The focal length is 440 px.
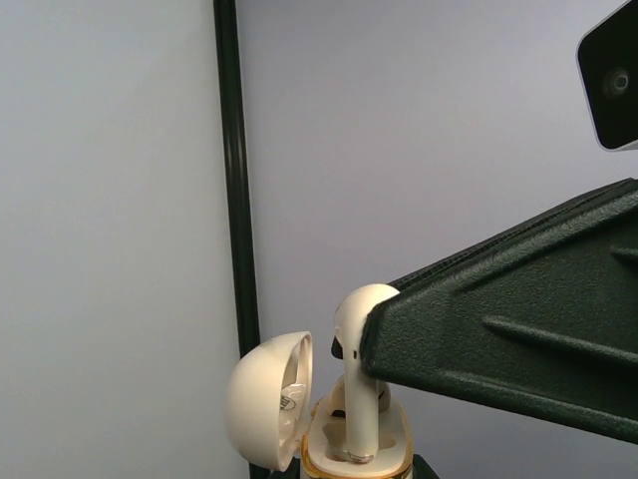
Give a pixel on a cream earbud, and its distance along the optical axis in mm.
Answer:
(361, 411), 81 mm

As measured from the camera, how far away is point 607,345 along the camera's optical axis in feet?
0.258

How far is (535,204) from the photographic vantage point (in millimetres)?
534

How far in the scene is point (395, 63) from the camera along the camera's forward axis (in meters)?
0.637

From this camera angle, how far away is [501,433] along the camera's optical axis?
1.900 ft

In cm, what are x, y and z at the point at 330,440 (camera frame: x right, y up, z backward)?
(0.3, -4.2, -9.0)

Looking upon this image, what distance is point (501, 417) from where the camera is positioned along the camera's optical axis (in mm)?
578

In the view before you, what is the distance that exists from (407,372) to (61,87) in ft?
2.209

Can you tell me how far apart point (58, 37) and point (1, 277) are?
0.319 metres

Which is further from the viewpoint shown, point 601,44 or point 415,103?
point 415,103

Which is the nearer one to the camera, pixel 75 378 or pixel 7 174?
pixel 7 174

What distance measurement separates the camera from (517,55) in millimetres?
535

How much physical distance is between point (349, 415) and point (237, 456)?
2.772 feet

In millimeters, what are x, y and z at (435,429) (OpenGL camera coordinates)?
(176, -287, -639)

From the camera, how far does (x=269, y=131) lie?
31.09 inches

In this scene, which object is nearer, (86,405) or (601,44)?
(601,44)

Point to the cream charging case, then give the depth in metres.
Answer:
[393,460], 0.083 metres

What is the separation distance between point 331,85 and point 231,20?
265 millimetres

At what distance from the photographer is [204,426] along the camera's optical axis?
0.767m
